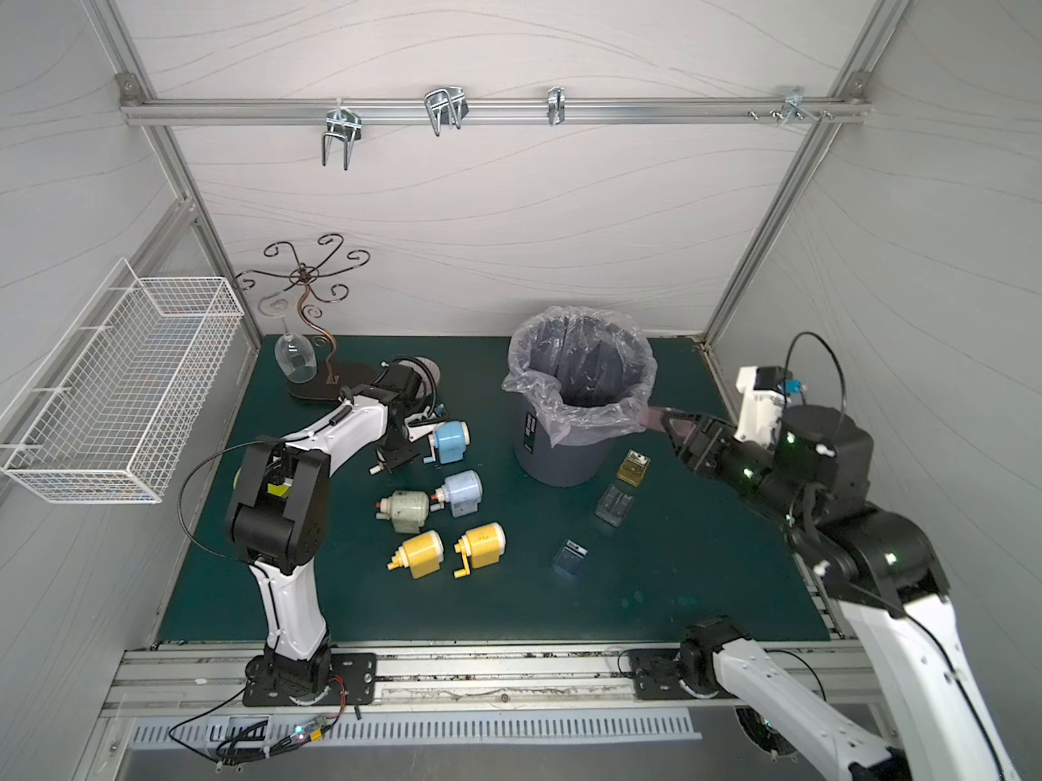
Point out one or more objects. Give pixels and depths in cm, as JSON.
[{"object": "small yellow pencil sharpener", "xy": [422, 554], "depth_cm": 80.4}, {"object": "bright blue shavings tray", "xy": [571, 559], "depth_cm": 87.8}, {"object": "yellow transparent shavings tray", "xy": [633, 467], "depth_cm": 99.8}, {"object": "yellow white pencil sharpener", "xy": [478, 548], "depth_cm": 81.1}, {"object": "hanging wine glass", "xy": [296, 358], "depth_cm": 91.1}, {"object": "grey trash bin", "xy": [538, 460], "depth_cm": 98.4}]
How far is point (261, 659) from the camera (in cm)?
76.3
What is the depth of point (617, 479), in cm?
98.4
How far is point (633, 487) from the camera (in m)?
0.969
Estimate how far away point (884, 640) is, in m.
0.395
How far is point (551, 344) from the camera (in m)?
0.903
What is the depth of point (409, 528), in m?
0.875
